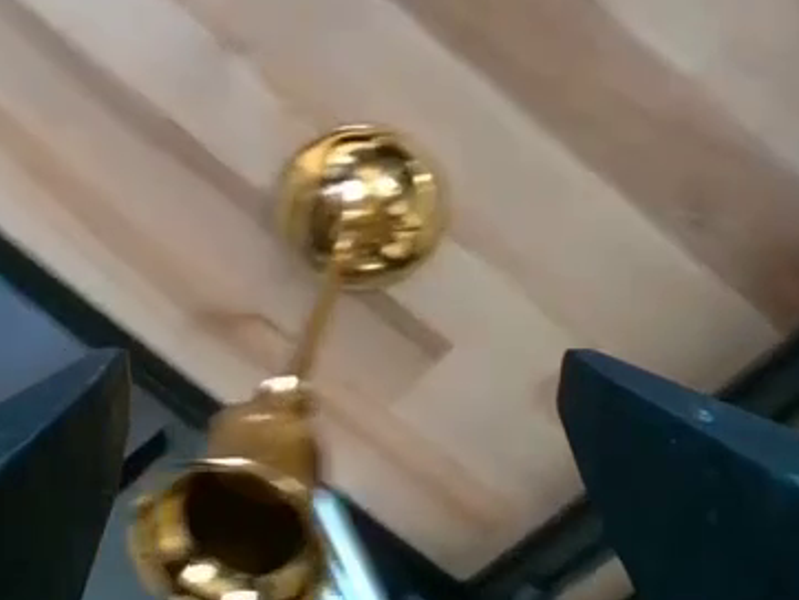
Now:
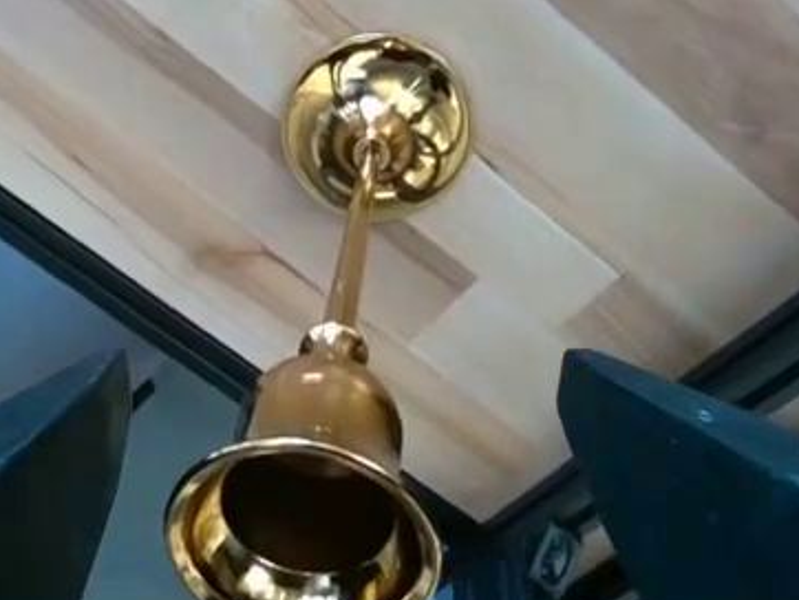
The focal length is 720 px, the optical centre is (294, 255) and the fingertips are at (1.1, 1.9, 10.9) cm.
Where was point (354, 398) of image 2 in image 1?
[289, 437]
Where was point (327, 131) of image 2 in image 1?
[313, 209]
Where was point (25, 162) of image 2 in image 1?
[45, 229]
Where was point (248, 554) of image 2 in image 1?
[197, 554]
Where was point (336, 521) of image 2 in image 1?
[268, 532]
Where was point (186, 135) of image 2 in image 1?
[190, 210]
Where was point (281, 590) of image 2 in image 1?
[213, 583]
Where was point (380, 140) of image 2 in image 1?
[360, 219]
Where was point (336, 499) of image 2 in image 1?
[278, 515]
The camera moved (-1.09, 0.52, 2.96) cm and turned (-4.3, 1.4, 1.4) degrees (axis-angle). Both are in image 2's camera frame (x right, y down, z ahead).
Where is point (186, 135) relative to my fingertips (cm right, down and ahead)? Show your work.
Same point in image 1: (190, 210)
Lens distortion: small
With the camera's turn undone = (190, 210) rotated by (4.3, -1.4, -1.4) degrees = (169, 158)
Parallax in y = 158 - 135 = 23 px
Pixels from centre = 158 - 255 = -97 px
Depth = (focal length * move down - pixels from centre * move ahead) / parallax = (720 * 0.52 - (-97) * 2.96) / 23 = (374.4 - (-287.12)) / 23 = 661.52 / 23 = 28.8 cm
Right of the camera = (x - centre x) * depth / focal length = (186 - 294) * 28.8 / 720 = -4.3 cm
Down from the camera = (y - centre y) * depth / focal length = (135 - 255) * 28.8 / 720 = -4.8 cm
Offset = (right, down, depth) - fingertips = (-4.3, -4.8, 28.8) - (1.1, 1.9, 10.9) = (-5.4, -6.7, 17.9) cm
Would closing now pinch that exact spot? no
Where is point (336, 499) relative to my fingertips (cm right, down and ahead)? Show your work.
Same point in image 1: (278, 515)
Lens distortion: small
With the camera's turn undone = (278, 515) rotated by (4.3, -1.4, -1.4) degrees = (267, 456)
Parallax in x = 267 - 336 = -69 px
Pixels from centre = 267 - 294 = -27 px
Depth = (focal length * move right - pixels from centre * move ahead) / parallax = (720 * (-1.09) - (-27) * 2.96) / (-69) = (-784.8 - (-79.92)) / (-69) = -704.88 / (-69) = 10.2 cm
Right of the camera = (x - centre x) * depth / focal length = (336 - 294) * 10.2 / 720 = 0.6 cm
Down from the camera = (y - centre y) * depth / focal length = (499 - 255) * 10.2 / 720 = 3.5 cm
Offset = (right, down, depth) - fingertips = (0.6, 3.5, 10.2) - (1.1, 1.9, 10.9) = (-0.5, 1.6, -0.7) cm
Would closing now pinch that exact spot? maybe
